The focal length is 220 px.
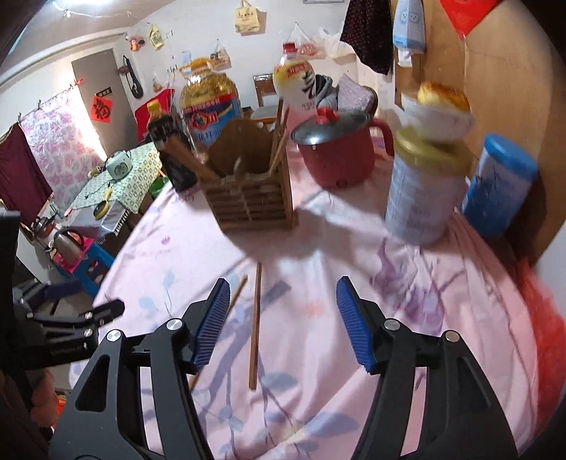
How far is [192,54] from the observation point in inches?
70.93

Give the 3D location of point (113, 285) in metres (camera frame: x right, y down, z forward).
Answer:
(-0.373, 0.128, 0.354)

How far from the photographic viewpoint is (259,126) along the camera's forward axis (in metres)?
0.326

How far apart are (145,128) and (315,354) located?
299.5 cm

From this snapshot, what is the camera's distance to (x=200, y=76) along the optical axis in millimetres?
446

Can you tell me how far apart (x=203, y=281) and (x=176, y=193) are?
13.15 inches

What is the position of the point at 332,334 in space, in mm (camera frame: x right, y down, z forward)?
(64, 142, 254)

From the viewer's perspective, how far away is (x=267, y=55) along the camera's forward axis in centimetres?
183.5

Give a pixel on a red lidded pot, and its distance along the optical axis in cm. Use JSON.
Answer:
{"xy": [336, 152], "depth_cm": 37.4}

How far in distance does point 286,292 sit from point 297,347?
0.087m

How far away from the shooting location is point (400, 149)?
0.260 m

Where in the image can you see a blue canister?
(499, 188)

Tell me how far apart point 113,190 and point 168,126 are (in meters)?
1.350

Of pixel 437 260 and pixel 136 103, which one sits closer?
pixel 437 260

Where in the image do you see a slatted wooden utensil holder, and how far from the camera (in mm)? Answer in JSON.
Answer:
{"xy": [251, 202], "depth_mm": 361}

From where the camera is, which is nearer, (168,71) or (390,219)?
(390,219)

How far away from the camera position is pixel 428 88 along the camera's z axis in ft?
0.626

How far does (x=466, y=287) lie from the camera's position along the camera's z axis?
9.44 inches

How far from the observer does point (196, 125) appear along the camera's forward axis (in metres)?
0.508

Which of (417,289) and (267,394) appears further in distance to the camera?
(417,289)

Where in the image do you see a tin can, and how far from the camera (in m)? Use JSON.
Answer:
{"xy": [421, 191], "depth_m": 0.260}
